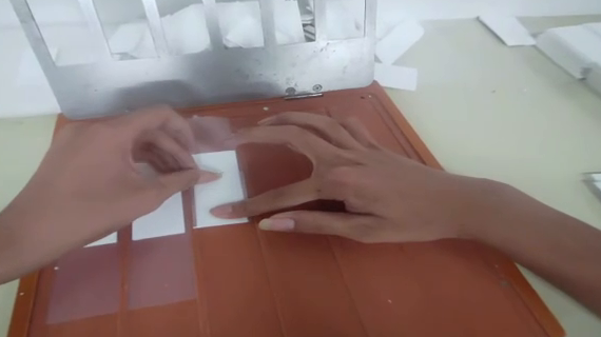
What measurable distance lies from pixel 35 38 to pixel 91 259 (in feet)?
0.714

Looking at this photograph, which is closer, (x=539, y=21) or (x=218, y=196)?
(x=218, y=196)

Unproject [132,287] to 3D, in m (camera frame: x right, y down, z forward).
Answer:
(-0.105, 0.097, 0.212)

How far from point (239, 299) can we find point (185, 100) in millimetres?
206

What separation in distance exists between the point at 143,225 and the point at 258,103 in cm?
16.7

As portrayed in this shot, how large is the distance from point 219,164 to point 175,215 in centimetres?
5.9

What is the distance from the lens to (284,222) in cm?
22.1

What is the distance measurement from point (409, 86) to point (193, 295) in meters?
0.314

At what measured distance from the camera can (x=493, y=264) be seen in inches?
9.97

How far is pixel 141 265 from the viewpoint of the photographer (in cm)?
21.9

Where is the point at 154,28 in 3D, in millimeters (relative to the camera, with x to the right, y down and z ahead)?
(-116, -148, 232)

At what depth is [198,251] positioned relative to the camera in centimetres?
22.9

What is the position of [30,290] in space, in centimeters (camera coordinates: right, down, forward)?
(-16.5, 9.9, 20.0)

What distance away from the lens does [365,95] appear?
32.4 centimetres

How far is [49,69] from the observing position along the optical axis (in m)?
0.229

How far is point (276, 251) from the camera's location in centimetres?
23.6

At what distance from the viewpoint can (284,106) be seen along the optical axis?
1.001 feet

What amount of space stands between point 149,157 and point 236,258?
11.0cm

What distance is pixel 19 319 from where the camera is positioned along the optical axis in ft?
0.630
